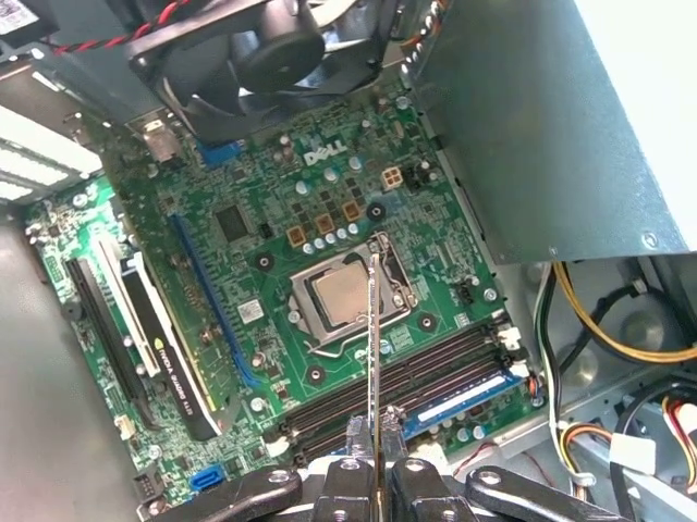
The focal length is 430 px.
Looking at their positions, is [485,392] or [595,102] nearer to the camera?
[595,102]

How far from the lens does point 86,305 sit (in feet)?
0.806

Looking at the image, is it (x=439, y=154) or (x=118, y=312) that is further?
(x=439, y=154)

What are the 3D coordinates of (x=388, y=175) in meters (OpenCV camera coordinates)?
(0.025, -0.055, 0.261)

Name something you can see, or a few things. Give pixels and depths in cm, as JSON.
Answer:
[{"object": "cooling fan", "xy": [261, 49], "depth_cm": 15.2}, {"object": "blue-white label", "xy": [468, 397], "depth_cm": 24.4}, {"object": "processor socket", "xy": [346, 296], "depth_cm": 25.8}, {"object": "motherboard", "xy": [272, 218], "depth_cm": 26.3}]

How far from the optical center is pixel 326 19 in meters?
0.164

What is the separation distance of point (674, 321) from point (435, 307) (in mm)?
166

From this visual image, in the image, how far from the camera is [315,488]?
0.101m

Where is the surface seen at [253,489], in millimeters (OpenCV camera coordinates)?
(-20, 47, 90)

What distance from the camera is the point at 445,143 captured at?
0.887 ft

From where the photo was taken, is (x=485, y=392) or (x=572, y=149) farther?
(x=485, y=392)

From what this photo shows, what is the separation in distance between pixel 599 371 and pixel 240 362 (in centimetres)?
23.0

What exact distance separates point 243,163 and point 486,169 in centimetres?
14.2

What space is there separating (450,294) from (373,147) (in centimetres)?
10.3

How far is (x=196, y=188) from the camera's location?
26.1cm

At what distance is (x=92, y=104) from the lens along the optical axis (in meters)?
0.192

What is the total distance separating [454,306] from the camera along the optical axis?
0.879 ft

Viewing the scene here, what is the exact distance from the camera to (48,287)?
0.256 meters
